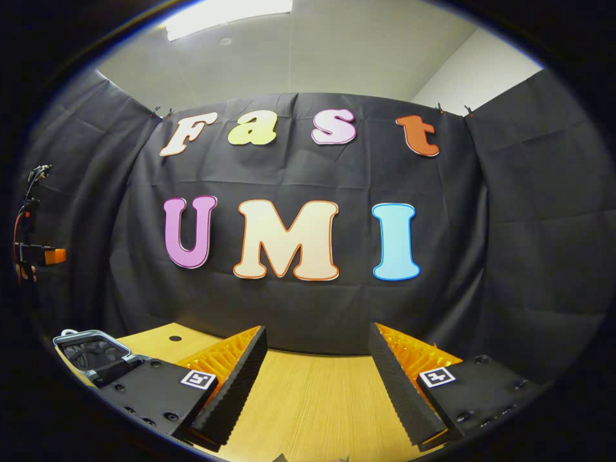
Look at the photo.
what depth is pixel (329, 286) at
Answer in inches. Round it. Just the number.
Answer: 25
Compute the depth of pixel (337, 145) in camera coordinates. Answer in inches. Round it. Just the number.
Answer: 29
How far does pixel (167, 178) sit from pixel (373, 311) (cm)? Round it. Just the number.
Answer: 105
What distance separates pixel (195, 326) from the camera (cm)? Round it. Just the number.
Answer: 68
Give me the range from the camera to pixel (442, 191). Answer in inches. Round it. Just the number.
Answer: 26
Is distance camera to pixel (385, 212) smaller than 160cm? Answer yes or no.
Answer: Yes.
